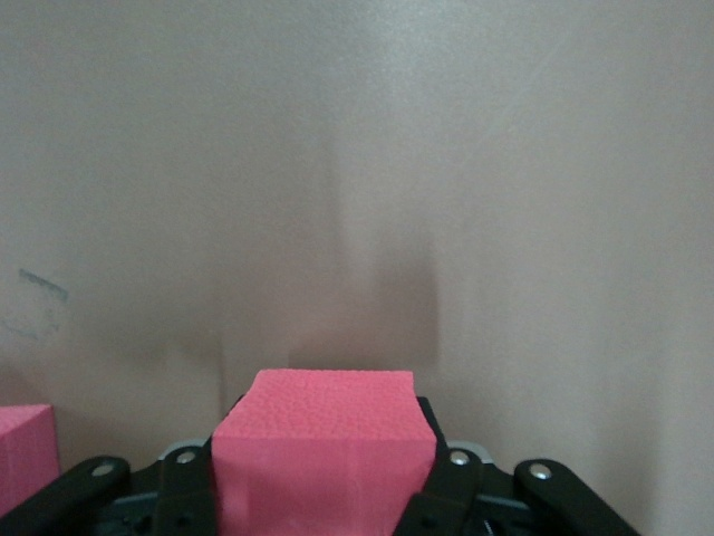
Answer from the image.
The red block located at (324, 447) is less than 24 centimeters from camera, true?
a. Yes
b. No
a. Yes
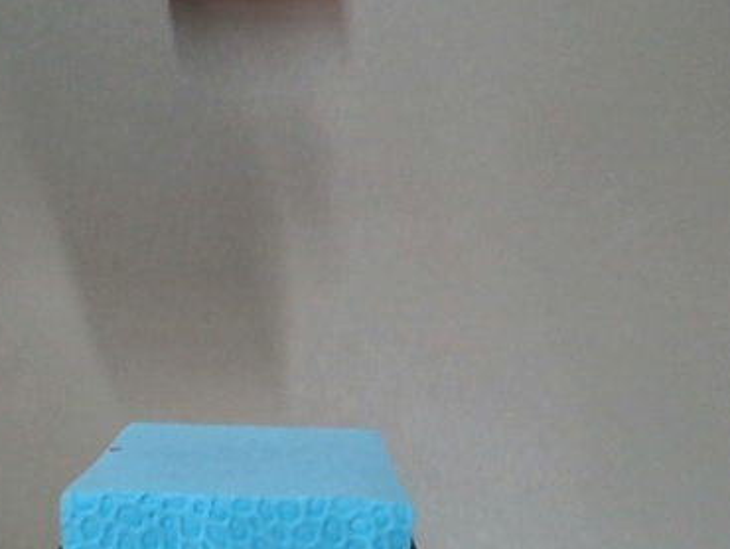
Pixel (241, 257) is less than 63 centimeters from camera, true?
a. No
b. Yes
b. Yes
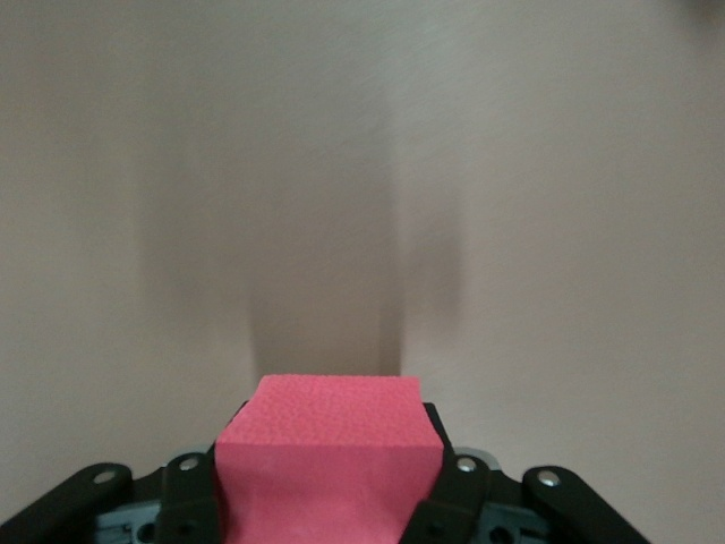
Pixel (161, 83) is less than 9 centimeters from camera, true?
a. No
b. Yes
a. No
